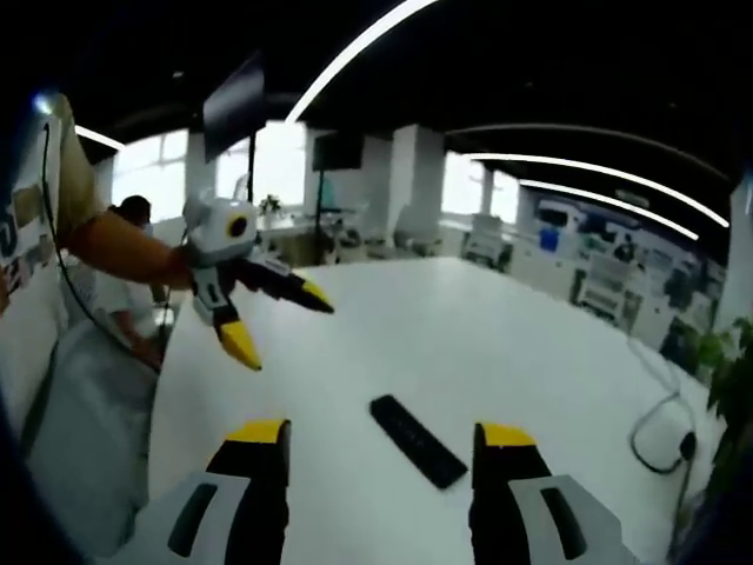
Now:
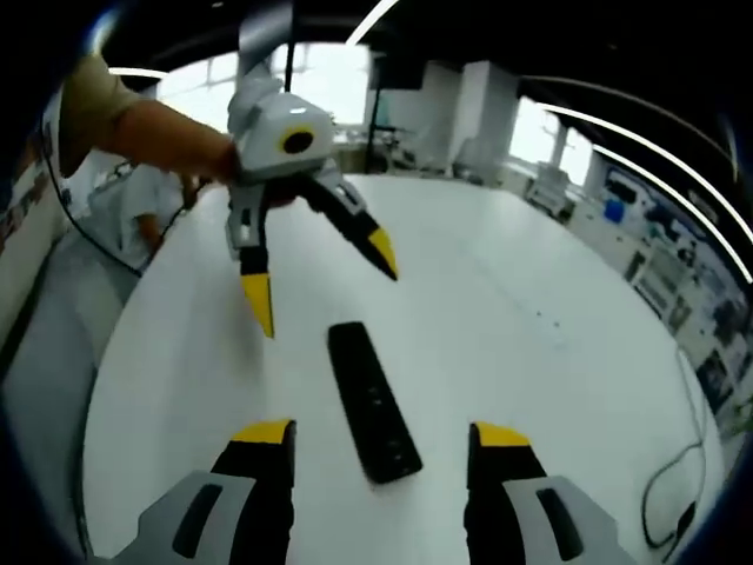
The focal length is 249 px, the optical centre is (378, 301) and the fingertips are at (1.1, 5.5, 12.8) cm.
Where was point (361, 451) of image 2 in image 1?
[420, 467]
